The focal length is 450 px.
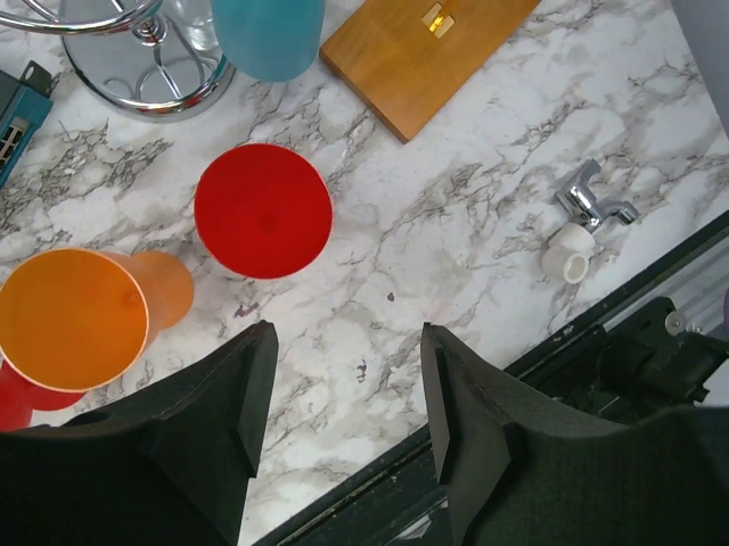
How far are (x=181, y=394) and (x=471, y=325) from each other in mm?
427

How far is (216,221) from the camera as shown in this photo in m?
0.271

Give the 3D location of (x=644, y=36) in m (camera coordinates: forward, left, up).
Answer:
(0.501, -0.313, 0.274)

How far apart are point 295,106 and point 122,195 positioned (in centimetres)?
18.2

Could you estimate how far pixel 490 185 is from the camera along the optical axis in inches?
18.80

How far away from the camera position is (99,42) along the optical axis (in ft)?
1.237

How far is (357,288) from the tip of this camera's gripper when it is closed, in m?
0.309

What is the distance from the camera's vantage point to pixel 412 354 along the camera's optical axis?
475mm

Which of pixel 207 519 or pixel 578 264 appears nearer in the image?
pixel 207 519

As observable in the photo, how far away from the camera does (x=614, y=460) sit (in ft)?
0.139

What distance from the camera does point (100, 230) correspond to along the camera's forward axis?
1.333ft

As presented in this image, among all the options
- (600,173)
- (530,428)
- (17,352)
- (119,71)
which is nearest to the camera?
(530,428)

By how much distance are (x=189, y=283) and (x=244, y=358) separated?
335 mm

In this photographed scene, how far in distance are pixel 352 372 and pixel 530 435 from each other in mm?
414

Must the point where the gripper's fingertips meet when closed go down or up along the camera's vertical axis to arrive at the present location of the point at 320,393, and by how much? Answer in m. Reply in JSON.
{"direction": "down", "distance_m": 0.099}

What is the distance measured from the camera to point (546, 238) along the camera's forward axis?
49.6 cm

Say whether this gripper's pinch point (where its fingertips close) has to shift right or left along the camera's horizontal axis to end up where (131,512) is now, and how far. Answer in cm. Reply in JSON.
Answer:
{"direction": "left", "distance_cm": 2.7}

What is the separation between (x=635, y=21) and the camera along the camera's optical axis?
0.497 metres

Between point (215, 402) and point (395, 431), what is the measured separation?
1.367ft

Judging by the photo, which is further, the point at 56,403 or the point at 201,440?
the point at 56,403

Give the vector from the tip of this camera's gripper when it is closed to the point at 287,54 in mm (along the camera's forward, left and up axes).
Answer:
(169, 51, 180)

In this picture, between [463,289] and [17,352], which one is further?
[463,289]

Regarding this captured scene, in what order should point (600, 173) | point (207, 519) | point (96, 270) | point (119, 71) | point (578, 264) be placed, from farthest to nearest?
1. point (600, 173)
2. point (578, 264)
3. point (119, 71)
4. point (96, 270)
5. point (207, 519)

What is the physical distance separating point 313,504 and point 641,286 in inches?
17.69

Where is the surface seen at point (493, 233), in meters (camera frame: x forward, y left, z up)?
(0.483, -0.136, 0.048)

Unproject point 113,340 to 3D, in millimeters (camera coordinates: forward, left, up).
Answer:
(327, 188, -46)

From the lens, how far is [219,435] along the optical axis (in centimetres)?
9.3
